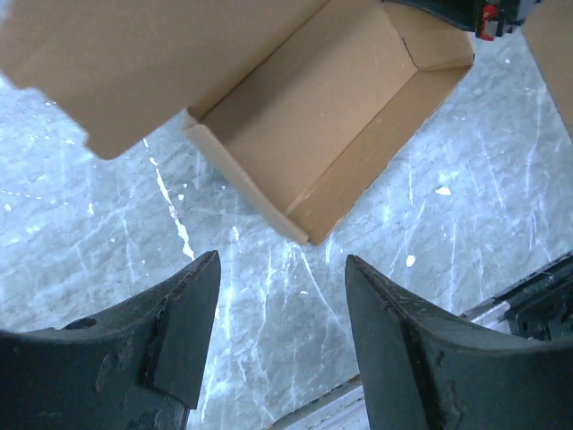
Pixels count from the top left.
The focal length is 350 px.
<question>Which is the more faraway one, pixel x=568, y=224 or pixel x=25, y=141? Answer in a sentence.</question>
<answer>Of pixel x=568, y=224 and pixel x=25, y=141, the more distant from the viewpoint is pixel x=568, y=224.</answer>
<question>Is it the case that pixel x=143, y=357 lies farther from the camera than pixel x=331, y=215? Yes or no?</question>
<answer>no</answer>
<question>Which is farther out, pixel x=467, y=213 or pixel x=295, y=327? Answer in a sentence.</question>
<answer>Between pixel x=295, y=327 and pixel x=467, y=213, the one that lies farther from the camera is pixel x=467, y=213.</answer>
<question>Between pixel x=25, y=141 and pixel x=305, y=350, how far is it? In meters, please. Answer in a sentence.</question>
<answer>From pixel x=305, y=350 to pixel x=25, y=141 it is 0.249 m.</answer>
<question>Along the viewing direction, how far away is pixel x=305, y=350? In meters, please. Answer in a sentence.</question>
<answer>Measured from the camera, pixel x=305, y=350 is 0.286 m away.</answer>
